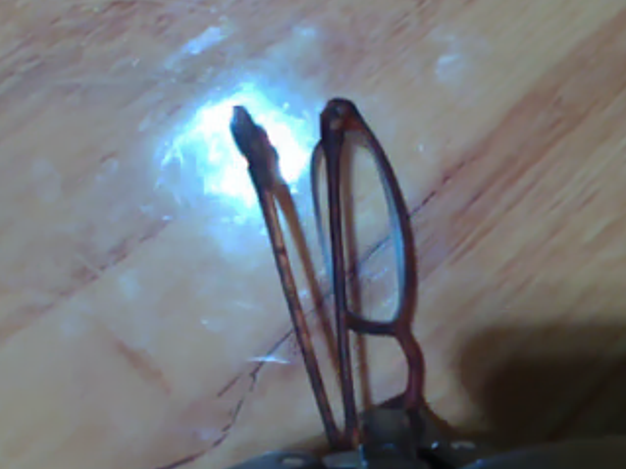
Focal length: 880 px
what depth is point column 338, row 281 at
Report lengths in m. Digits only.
0.237
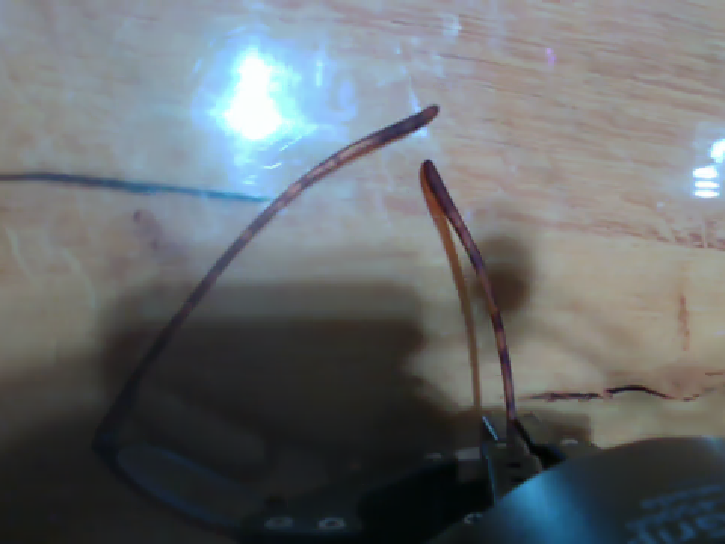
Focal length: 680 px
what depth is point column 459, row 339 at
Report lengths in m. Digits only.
0.227
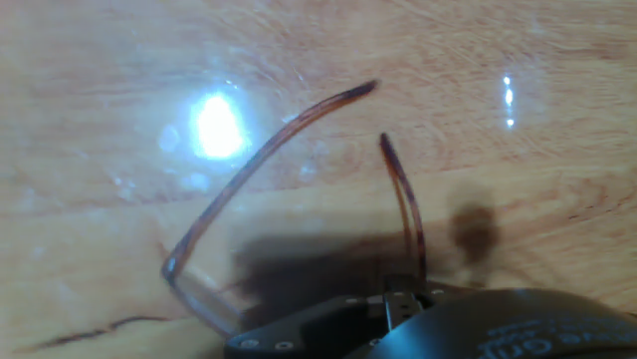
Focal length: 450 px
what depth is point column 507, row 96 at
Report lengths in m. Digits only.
0.245
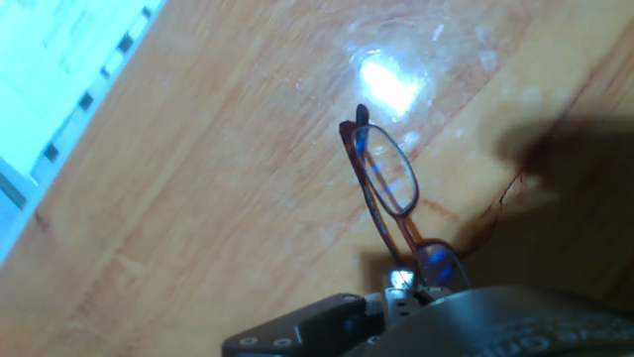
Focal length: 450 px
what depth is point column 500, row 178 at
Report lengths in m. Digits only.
0.229
